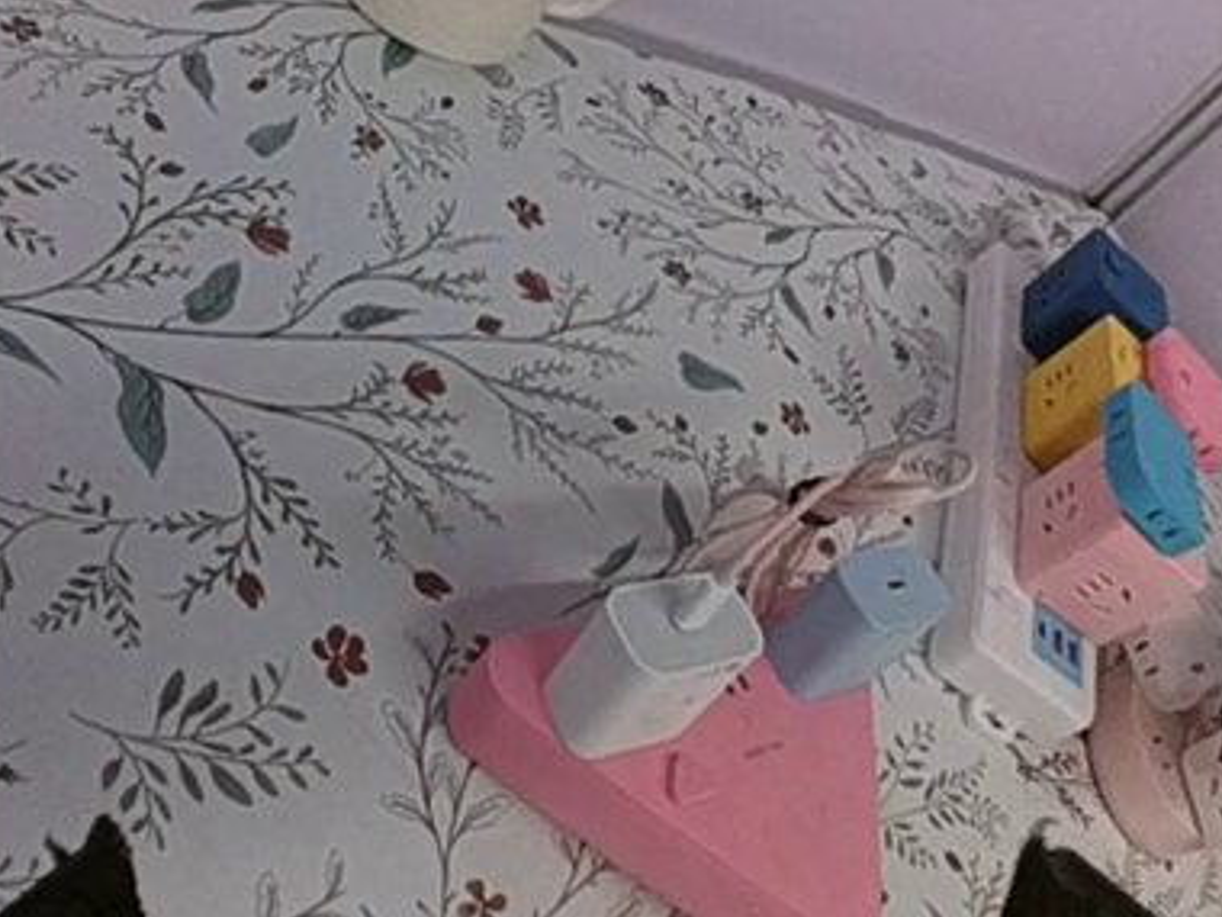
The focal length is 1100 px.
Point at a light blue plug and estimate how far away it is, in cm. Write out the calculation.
Position in the image: (882, 596)
Edges: (790, 690), (924, 556)
Size in pixels = sqrt((924 - 790)^2 + (690 - 556)^2) = 190 px
Physical size: about 5.8 cm
Distance from the camera = focal length * physical size / size in pixels = 1100 * 5.8 / 190 = 33.6 cm
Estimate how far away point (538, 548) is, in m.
0.351
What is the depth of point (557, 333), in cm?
41.2
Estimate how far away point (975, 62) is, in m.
0.707
